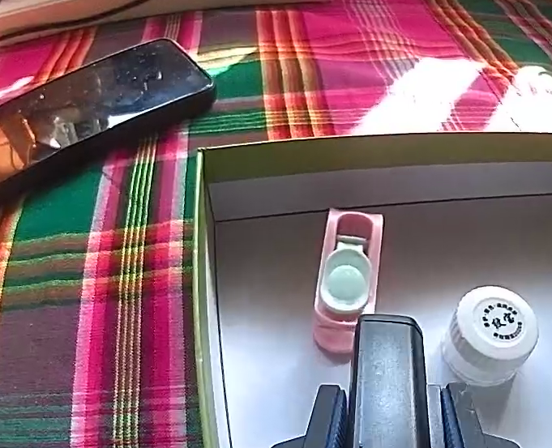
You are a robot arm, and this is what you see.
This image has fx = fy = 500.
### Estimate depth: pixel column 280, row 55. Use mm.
Around 273 mm.

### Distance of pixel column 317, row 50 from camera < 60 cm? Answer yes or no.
yes

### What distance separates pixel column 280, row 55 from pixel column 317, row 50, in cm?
Roughly 2.3 cm.

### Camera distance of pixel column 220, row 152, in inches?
Estimated at 6.5 in.

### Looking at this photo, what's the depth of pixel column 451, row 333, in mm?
Pixel column 451, row 333 sits about 140 mm away.

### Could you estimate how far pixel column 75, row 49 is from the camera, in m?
It's 0.301 m away.

